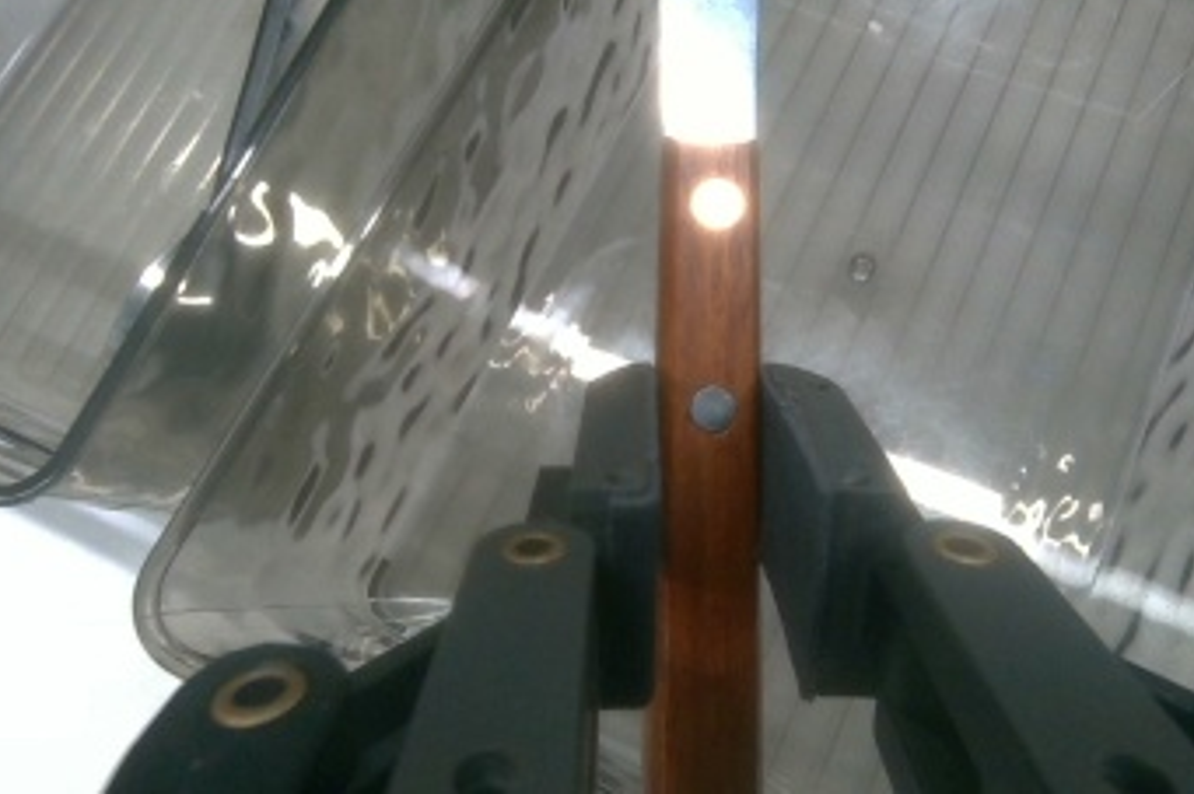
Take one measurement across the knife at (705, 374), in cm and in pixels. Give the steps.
True span ≈ 1.1 cm
Opposite edges: (660, 374), (758, 374)
Span in the image = 758 - 660 = 98 px
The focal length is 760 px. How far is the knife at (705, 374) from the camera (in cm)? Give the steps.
Distance from the camera = focal length · true span / span in the image = 760 · 1.1 / 98 = 8.5 cm
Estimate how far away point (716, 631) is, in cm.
8.6
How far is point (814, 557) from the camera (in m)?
0.072
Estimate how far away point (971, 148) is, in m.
0.199
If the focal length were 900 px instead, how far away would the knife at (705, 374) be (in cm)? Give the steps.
Distance from the camera = focal length · true span / span in the image = 900 · 1.1 / 98 = 10.1 cm
